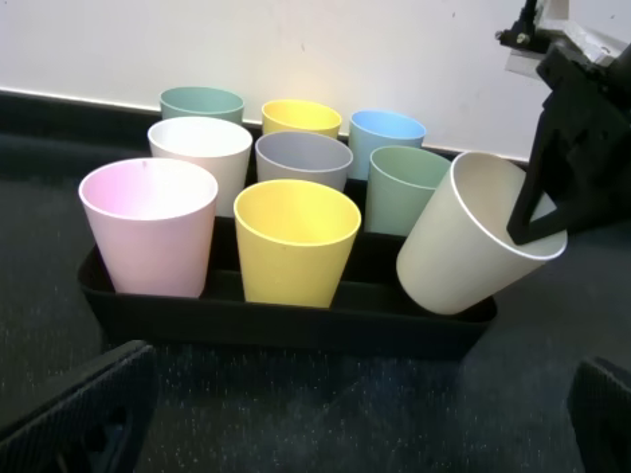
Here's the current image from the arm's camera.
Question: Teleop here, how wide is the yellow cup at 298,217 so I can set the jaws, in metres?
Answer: approx. 0.065 m

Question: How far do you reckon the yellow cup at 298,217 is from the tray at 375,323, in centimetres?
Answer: approx. 8.7 cm

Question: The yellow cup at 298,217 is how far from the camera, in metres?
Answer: approx. 0.297 m

